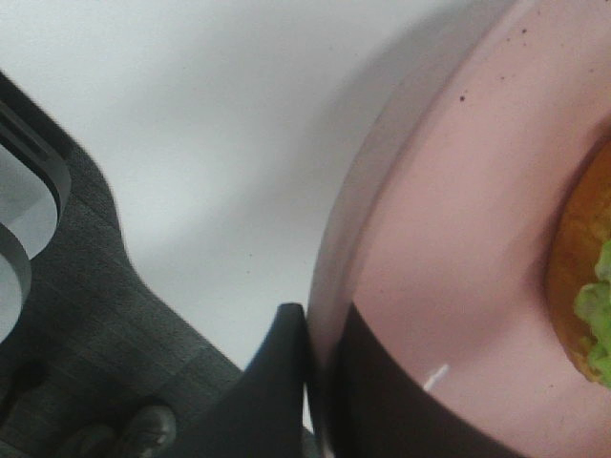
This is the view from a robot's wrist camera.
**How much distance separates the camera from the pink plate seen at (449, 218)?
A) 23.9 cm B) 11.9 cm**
B

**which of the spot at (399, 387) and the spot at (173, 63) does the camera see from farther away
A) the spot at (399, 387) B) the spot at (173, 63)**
B

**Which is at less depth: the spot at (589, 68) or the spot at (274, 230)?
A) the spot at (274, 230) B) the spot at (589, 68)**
B

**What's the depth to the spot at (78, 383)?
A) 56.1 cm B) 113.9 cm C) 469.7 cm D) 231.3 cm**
B

